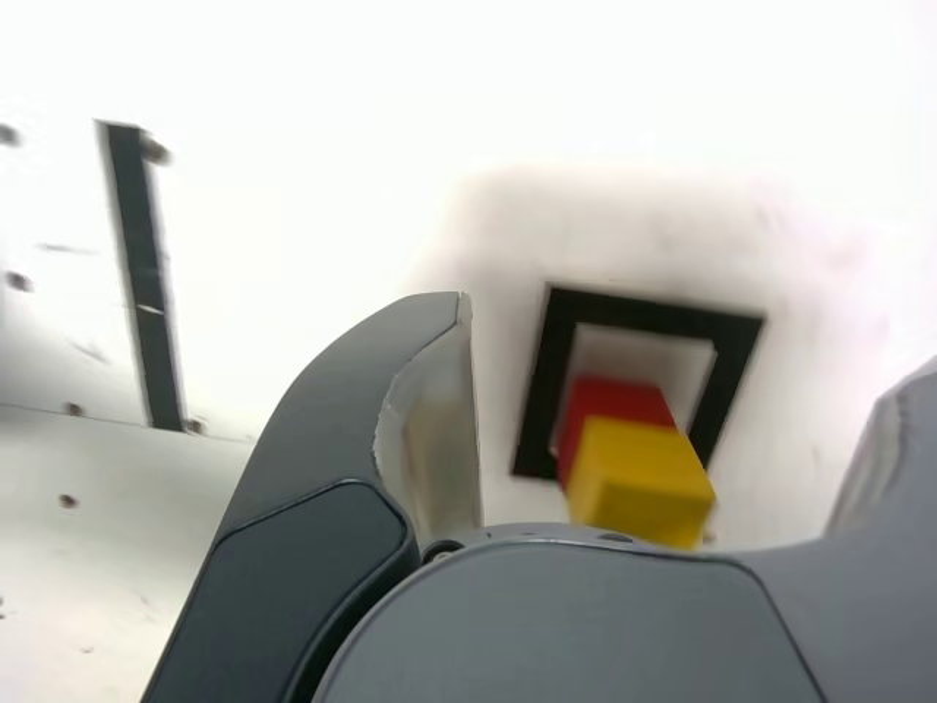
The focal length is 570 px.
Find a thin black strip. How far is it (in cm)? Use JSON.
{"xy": [122, 145], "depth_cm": 23.3}
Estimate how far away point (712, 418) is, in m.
0.270
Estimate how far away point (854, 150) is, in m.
0.214
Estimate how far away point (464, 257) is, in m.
0.244
